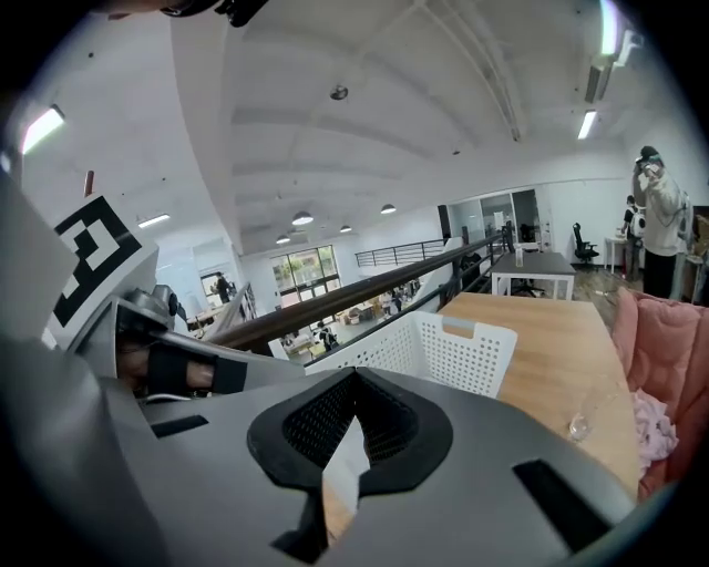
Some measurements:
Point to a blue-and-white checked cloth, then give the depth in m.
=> No blue-and-white checked cloth in view, so I can't say.
Point to the basket.
=> (450, 350)
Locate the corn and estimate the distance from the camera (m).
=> No corn in view, so I can't say.
